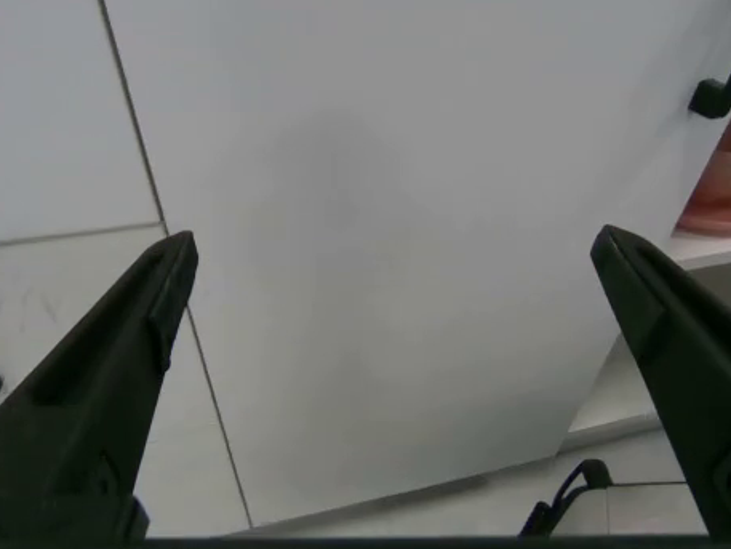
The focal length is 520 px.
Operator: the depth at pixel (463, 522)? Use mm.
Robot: Roughly 678 millimeters.
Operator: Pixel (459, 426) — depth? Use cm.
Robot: Roughly 51.0 centimeters from the viewpoint.
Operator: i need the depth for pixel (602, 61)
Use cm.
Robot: It's about 28.9 centimeters away.
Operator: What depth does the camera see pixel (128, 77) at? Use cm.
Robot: 23.9 centimeters, roughly.
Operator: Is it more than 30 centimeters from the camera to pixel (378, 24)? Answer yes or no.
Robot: No
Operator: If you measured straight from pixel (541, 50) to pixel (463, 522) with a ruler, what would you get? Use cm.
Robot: That's roughly 59.8 centimeters.
